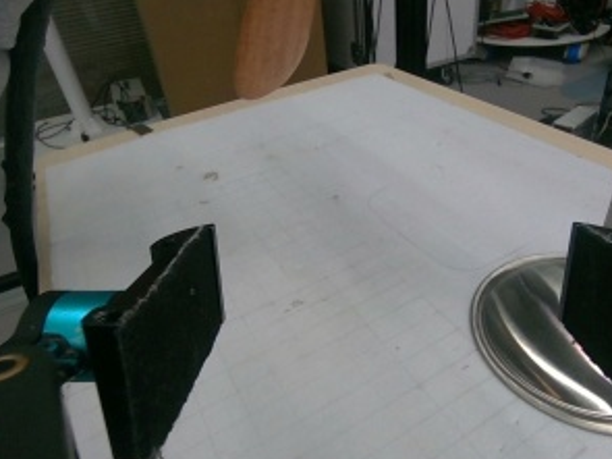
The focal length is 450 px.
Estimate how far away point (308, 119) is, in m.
0.62
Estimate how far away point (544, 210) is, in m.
0.40
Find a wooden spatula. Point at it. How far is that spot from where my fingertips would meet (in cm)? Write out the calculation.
Where the fingertips would meet: at (379, 258), depth: about 11.2 cm
Wooden spatula: at (291, 19), depth: about 25.0 cm
Forward = object depth - fingertip depth = 25.0 - 11.2 = 13.8 cm
Right of the fingertips: about -3.8 cm
Down from the fingertips: about -12.4 cm
Distance = sqrt(forward^2 + right^2 + down^2) = sqrt(13.8^2 + (-3.8)^2 + (-12.4)^2) = 18.9 cm
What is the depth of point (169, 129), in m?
0.64
